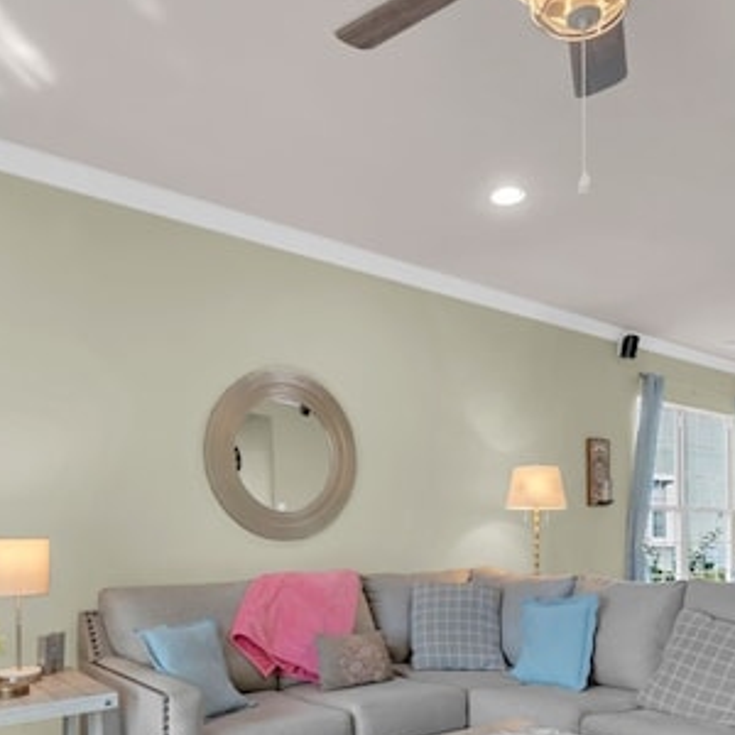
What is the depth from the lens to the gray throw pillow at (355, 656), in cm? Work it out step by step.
Edge pixels: (318, 662), (392, 662)
Physical size across the view ≈ 32.5 cm
Size in the image = 392 − 318 = 74 px
Focal length ≈ 820 px
Depth = focal length × physical size ÷ size in the image = 820 × 32.5 ÷ 74 = 360.1 cm
